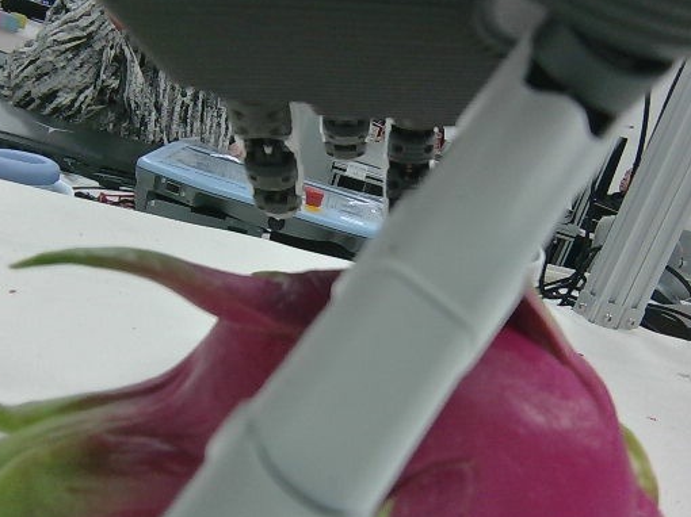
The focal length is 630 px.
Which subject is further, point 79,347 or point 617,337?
point 617,337

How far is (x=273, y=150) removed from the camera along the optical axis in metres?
0.153

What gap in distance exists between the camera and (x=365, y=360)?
6.8 centimetres

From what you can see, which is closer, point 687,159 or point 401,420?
point 401,420

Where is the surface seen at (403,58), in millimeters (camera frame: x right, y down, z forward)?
(8, -28, 87)

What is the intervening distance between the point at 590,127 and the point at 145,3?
0.058 meters

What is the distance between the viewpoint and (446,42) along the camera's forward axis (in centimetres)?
8.3

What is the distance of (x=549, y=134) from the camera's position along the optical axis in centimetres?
7.1

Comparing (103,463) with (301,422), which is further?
(103,463)

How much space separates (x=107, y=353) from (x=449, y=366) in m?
0.235

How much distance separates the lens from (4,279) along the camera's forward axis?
30.8 cm

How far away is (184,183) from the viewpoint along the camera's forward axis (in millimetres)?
691

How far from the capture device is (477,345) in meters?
0.076

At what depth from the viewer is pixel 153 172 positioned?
0.697 metres

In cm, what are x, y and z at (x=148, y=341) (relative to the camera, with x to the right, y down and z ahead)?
(-9.3, 3.9, 29.5)

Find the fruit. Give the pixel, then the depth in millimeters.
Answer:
(522,490), 103 millimeters

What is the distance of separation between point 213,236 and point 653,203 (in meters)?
0.438

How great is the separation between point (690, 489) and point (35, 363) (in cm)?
33.2
